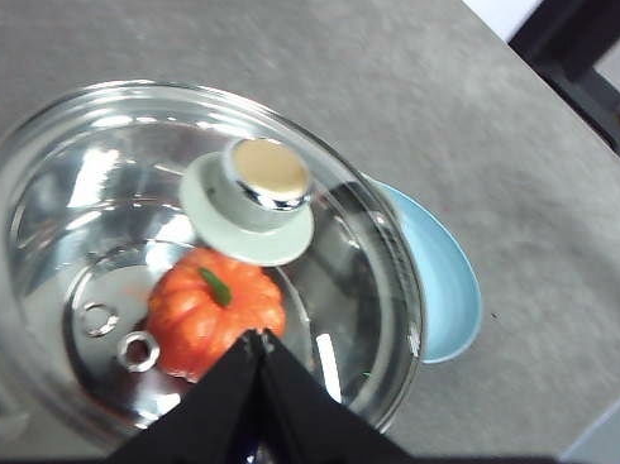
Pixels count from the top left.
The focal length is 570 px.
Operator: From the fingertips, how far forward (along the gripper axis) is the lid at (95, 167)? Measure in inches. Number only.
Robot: 8.6
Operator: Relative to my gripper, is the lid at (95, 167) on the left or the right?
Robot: left
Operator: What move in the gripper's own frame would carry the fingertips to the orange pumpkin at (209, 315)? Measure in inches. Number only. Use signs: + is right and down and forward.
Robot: [-1.0, 3.2, 6.5]
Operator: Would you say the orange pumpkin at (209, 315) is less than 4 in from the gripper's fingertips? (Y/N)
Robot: N
